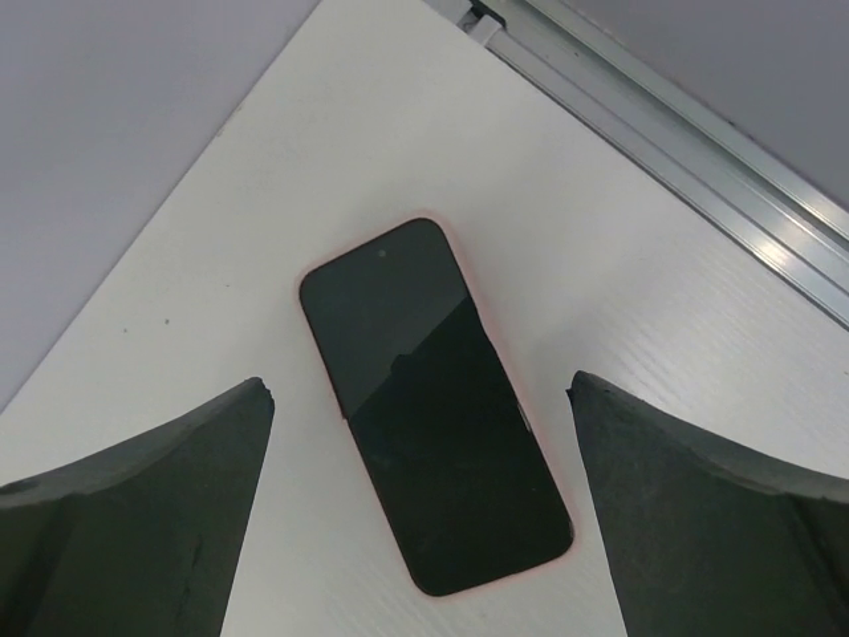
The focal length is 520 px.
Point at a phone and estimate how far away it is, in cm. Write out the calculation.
Pixel: (472, 504)
Opposite edges: (359, 247), (503, 576)
Span in the image = sqrt((503 - 359)^2 + (576 - 247)^2) = 359 px
Real span: about 14.8 cm
Distance = focal length * real span / span in the image = 520 * 14.8 / 359 = 21.4 cm
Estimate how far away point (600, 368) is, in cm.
20.8
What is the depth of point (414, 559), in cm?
21.1
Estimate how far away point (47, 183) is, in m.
0.200
